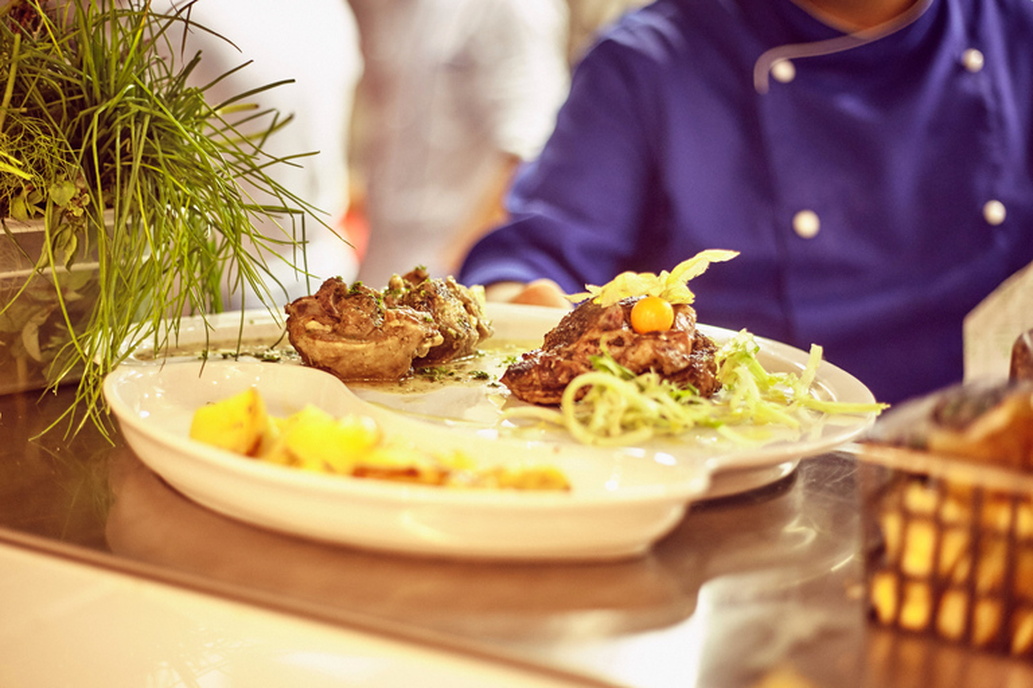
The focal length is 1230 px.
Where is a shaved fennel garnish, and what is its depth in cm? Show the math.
Pixel: (683, 406)
Edge pixels: (503, 414), (883, 403)
Apparent size = √((883 − 503)² + (414 − 403)²) = 380 px
True size ≈ 15.1 cm
Distance from the camera = focal length × true size / apparent size = 1230 × 15.1 / 380 = 48.9 cm
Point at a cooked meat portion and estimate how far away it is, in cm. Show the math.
Pixel: (620, 343)
Edge pixels: (507, 370), (714, 346)
Apparent size = √((714 − 507)² + (370 − 346)²) = 208 px
True size ≈ 8.9 cm
Distance from the camera = focal length × true size / apparent size = 1230 × 8.9 / 208 = 52.6 cm
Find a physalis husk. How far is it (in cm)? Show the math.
Pixel: (655, 281)
Edge pixels: (570, 300), (737, 254)
Apparent size = √((737 − 570)² + (300 − 254)²) = 173 px
True size ≈ 7.8 cm
Distance from the camera = focal length × true size / apparent size = 1230 × 7.8 / 173 = 55.5 cm
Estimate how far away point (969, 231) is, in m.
0.827
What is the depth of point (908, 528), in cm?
35.8
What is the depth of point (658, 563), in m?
0.402
